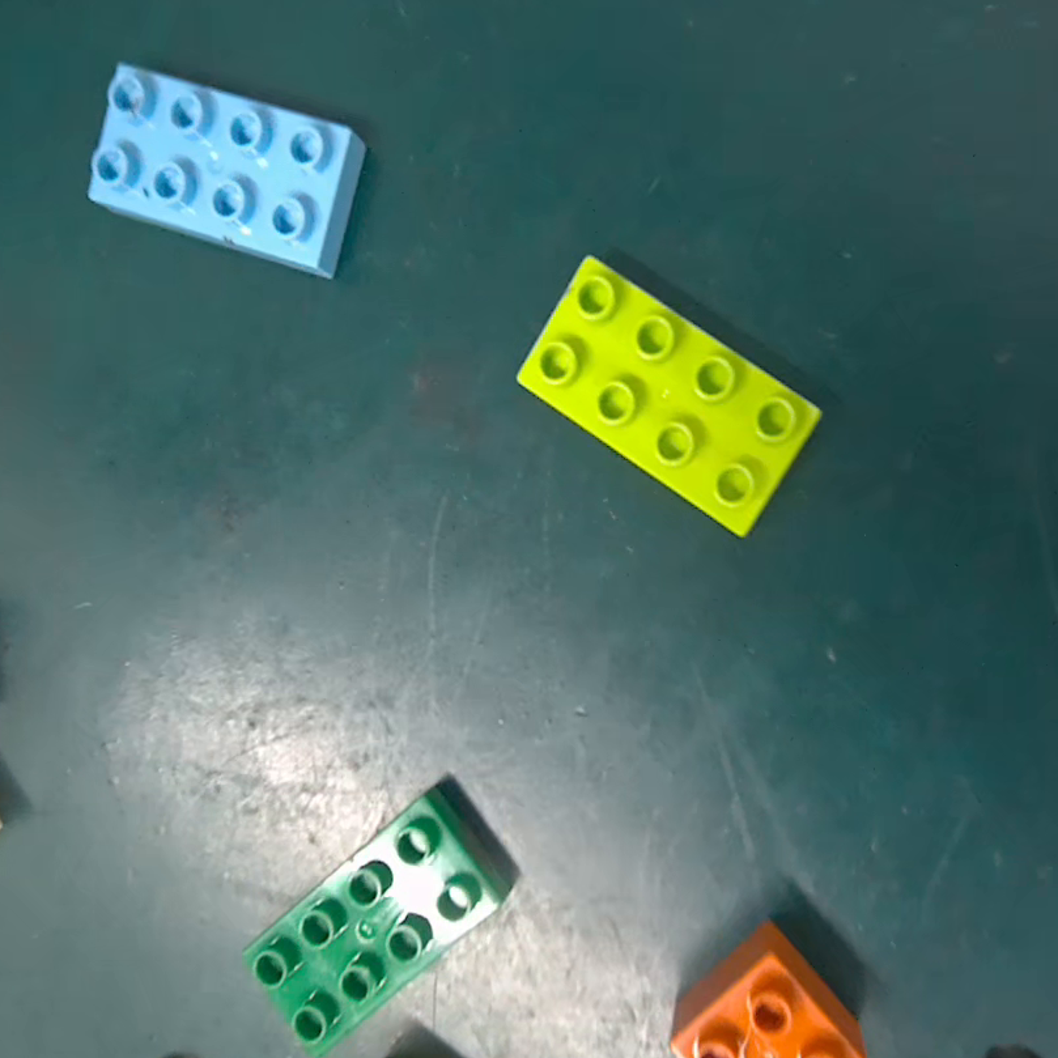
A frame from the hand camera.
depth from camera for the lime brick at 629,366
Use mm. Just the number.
204
